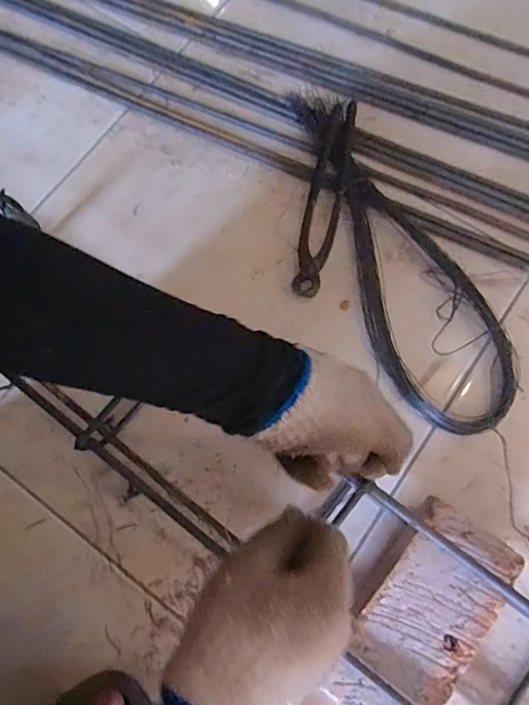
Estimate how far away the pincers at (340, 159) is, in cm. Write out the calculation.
Edges: (347, 102), (307, 298)
True span ~ 21.7 cm
Apparent span = sqrt((347 - 307)**2 + (298 - 102)**2) = 200 px
Focal length ~ 500 px
Distance from the camera = focal length * true span / apparent span = 500 * 21.7 / 200 = 54.2 cm
